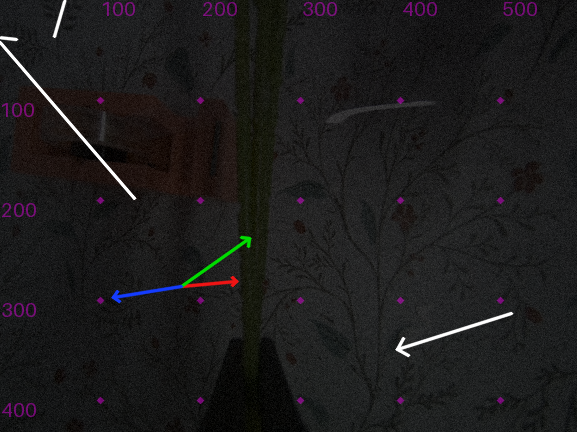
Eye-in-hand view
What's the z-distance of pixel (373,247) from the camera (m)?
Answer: 0.165
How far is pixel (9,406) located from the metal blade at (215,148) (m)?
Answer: 0.254
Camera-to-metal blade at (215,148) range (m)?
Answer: 0.127
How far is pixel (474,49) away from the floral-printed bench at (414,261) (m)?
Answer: 0.128
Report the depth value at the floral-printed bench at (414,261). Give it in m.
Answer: 0.165
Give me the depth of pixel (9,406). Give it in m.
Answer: 0.163
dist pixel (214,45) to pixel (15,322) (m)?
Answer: 0.251
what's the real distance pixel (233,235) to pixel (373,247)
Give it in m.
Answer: 0.093
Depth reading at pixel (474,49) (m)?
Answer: 0.165
